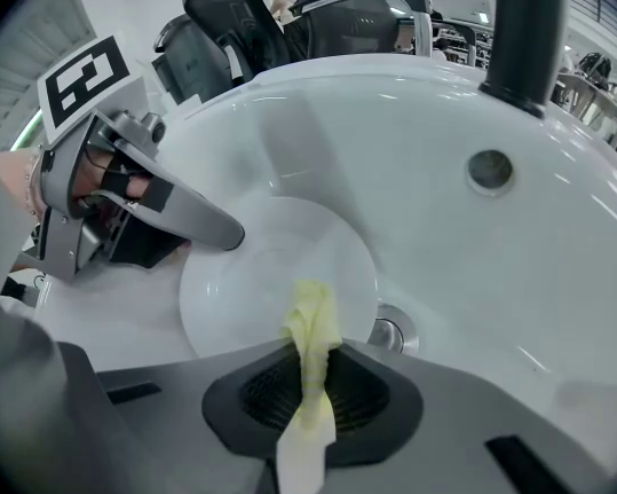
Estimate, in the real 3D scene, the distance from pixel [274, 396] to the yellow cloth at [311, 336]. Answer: ~3.9 cm
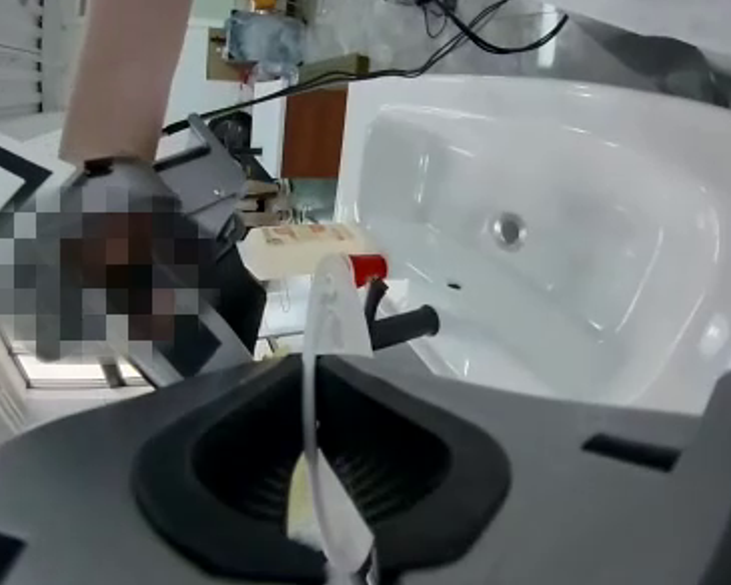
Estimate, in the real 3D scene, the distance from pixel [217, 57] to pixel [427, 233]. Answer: ~357.9 cm
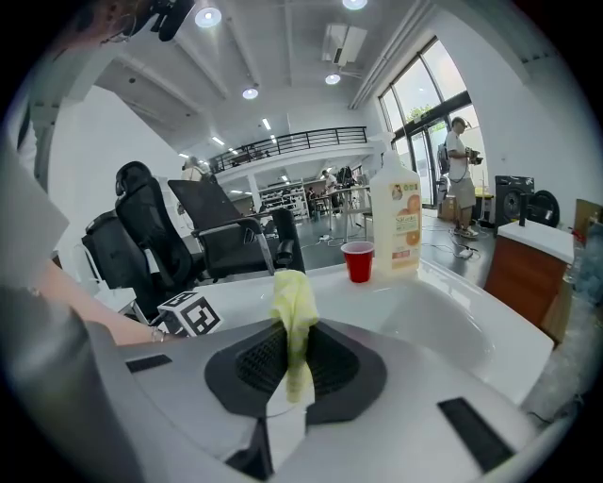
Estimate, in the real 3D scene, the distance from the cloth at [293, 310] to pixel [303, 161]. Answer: ~602.5 cm
